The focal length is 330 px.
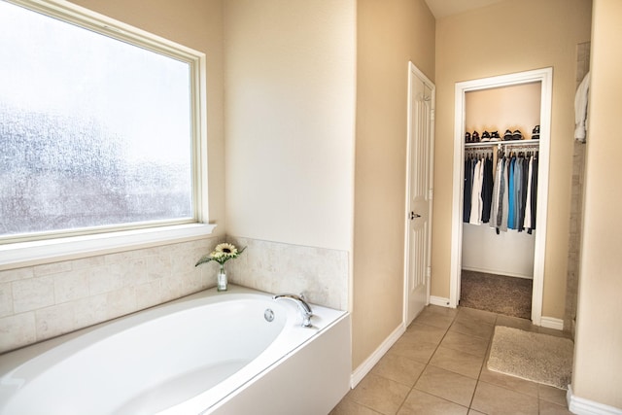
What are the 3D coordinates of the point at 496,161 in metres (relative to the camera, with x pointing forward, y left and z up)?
(3.99, -2.22, 0.55)

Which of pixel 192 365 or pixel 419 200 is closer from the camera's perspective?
pixel 192 365

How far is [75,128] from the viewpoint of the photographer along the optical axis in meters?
1.71

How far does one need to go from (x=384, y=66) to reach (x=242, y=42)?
100cm

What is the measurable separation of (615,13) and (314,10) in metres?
1.49

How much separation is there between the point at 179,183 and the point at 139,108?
52 cm

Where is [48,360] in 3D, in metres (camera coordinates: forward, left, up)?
(1.43, 1.13, -0.66)

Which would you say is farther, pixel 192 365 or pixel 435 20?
pixel 435 20

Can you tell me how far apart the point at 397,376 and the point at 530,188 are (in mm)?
2539

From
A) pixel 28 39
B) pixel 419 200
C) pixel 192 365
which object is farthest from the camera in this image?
pixel 419 200

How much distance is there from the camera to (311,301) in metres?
2.10

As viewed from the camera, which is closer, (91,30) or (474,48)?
(91,30)

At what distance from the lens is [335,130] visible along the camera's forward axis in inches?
76.0

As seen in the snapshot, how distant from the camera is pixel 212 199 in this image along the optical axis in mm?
2408

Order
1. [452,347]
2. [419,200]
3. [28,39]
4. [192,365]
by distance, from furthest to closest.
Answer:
[419,200]
[452,347]
[192,365]
[28,39]

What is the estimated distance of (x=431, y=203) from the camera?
328cm

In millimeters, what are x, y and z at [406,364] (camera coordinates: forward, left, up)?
(2250, -649, -1067)

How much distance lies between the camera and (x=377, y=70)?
2137 mm

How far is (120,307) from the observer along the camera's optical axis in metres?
1.86

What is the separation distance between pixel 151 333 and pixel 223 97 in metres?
1.63

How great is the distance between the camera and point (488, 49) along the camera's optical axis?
2979 mm

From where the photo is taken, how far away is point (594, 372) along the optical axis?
170 centimetres

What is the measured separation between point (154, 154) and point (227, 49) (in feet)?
3.11
